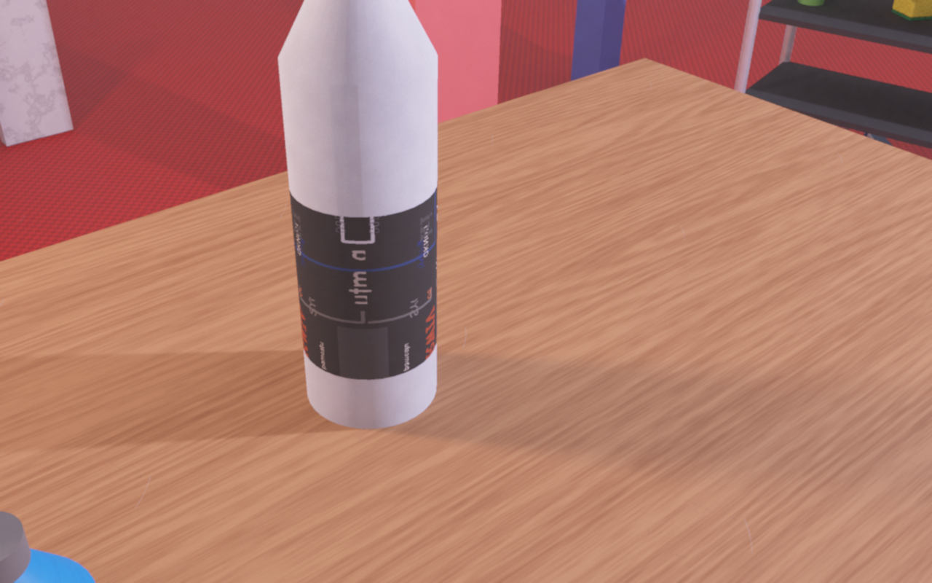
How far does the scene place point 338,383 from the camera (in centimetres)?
61.8

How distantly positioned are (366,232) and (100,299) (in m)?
0.303

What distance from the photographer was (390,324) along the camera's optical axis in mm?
594

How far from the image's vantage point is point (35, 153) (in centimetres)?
246.3

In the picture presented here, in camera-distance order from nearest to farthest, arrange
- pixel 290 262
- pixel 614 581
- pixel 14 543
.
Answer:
pixel 14 543 < pixel 614 581 < pixel 290 262

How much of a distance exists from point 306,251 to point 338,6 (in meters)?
0.146

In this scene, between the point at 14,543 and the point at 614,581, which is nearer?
the point at 14,543

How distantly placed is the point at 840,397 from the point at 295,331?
38.8 cm

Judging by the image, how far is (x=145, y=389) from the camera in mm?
664

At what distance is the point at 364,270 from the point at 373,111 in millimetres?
98

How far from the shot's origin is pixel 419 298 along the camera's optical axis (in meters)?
0.599

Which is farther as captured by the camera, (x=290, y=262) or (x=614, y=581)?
(x=290, y=262)

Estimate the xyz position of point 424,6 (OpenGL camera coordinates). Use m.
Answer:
(-0.074, 0.515, -1.777)

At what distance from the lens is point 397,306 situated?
58.9cm

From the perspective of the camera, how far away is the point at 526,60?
3.099m

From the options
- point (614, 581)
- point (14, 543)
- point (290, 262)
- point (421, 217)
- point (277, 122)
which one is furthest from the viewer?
point (277, 122)

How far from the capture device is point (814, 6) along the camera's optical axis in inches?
74.46

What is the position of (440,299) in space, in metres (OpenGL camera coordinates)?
(-0.020, -0.007, -0.763)

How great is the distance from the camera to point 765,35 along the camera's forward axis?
11.015 ft

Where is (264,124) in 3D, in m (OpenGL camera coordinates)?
(-0.542, 0.450, -2.643)

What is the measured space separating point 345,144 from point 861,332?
17.00 inches

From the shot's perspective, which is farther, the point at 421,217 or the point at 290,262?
the point at 290,262

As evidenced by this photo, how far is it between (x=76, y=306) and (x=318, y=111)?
1.088 feet
